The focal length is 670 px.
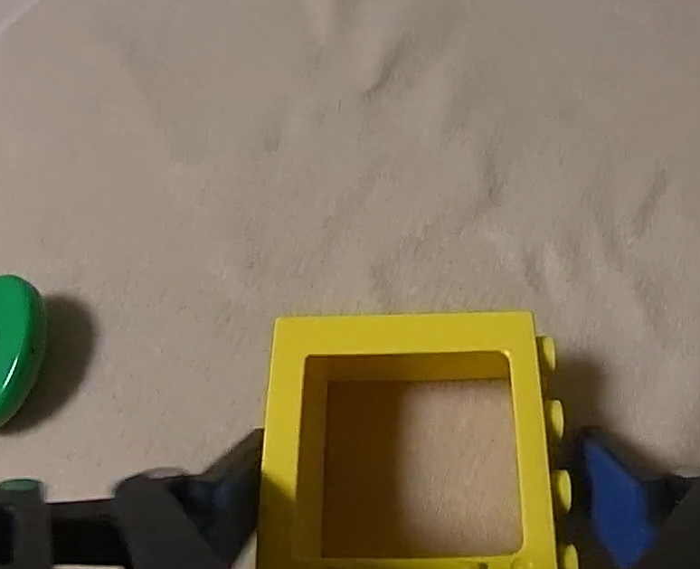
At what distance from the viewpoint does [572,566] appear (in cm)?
10.9

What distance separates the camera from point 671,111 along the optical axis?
9.01 inches

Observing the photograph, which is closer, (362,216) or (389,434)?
(389,434)

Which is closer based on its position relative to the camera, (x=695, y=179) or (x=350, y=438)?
(x=350, y=438)

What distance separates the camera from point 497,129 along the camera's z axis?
0.756ft

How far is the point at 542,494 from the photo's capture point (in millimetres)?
114

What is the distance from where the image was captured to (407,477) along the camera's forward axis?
161mm

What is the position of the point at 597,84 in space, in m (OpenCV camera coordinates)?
(0.094, -0.078, 0.241)

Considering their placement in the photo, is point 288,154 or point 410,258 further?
point 288,154

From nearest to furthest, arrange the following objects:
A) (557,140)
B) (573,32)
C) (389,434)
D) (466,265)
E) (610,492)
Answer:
1. (610,492)
2. (389,434)
3. (466,265)
4. (557,140)
5. (573,32)

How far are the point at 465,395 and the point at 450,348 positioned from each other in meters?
0.038

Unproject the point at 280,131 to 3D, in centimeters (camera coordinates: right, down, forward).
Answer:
(-2.6, -5.6, 24.5)

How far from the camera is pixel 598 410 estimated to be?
16.5 centimetres

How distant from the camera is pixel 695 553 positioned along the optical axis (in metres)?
0.067

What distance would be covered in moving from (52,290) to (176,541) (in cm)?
16.8

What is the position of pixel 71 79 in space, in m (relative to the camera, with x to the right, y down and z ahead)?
(-0.139, -0.099, 0.304)

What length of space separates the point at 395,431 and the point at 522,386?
4.8 centimetres

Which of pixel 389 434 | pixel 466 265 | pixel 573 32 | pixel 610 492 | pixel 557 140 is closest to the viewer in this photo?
pixel 610 492

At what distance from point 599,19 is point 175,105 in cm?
18.7

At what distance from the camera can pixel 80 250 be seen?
0.750 ft

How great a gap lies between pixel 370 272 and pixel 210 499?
10.8 centimetres

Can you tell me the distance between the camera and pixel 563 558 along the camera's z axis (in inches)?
4.32

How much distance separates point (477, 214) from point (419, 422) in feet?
0.240
